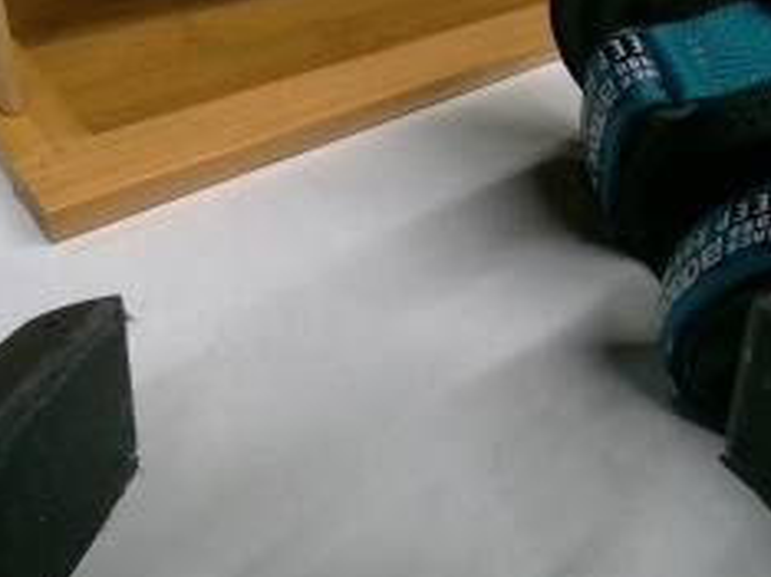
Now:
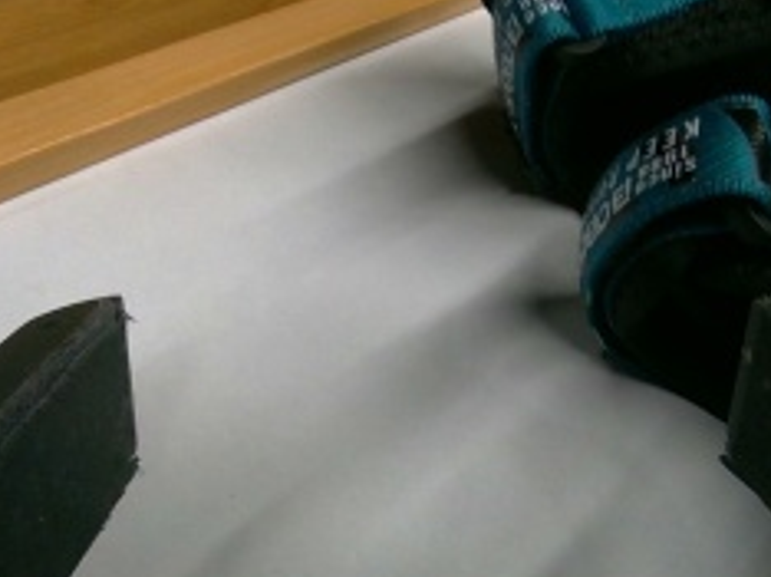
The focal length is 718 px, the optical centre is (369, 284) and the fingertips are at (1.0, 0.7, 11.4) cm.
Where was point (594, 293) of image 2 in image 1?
[675, 343]
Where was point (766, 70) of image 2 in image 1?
out of view
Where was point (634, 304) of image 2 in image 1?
[714, 357]
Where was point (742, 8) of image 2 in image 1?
out of view
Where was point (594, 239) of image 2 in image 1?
[681, 292]
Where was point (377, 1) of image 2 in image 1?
[458, 52]
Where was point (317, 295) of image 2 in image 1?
[399, 329]
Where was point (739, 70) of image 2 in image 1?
out of view
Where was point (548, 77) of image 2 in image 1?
[637, 138]
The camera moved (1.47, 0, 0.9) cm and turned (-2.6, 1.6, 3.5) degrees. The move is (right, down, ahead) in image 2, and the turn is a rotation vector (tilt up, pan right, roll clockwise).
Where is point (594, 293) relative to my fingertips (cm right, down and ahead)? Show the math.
Match in image 1: (675, 343)
Lens distortion: small
Without the rotation = (675, 343) rotated by (2.6, -1.6, -3.5) degrees = (653, 292)
Parallax in x = 653 - 594 = 59 px
Pixels from centre = 653 - 369 = 284 px
Depth = (focal length × move right - pixels from centre × move ahead) / parallax = (718 × 1.47 - 284 × 0.9) / 59 = (1055.46 - 255.6) / 59 = 799.86 / 59 = 13.6 cm
Right of the camera = (x - centre x) × depth / focal length = (594 - 369) × 13.6 / 718 = 4.3 cm
Down from the camera = (y - centre y) × depth / focal length = (293 - 284) × 13.6 / 718 = 0.2 cm
Offset = (right, down, depth) - fingertips = (4.3, 0.2, 13.6) - (1.0, 0.7, 11.4) = (3.3, -0.5, 2.2) cm
Would the fingertips close on that exact spot? no
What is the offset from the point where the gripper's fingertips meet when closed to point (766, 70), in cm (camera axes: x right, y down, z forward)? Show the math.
Match in image 1: out of view, so can't triangulate
Estimated depth ≈ 13.5 cm
Right of the camera = (x - centre x) × depth / focal length = (766 - 369) × 13.5 / 718 = 7.5 cm
Down from the camera = (y - centre y) × depth / focal length = (70 - 284) × 13.5 / 718 = -4.0 cm
Offset = (right, down, depth) - fingertips = (7.5, -4.0, 13.5) - (1.0, 0.7, 11.4) = (6.5, -4.7, 2.1) cm
Would the fingertips close on that exact spot? no
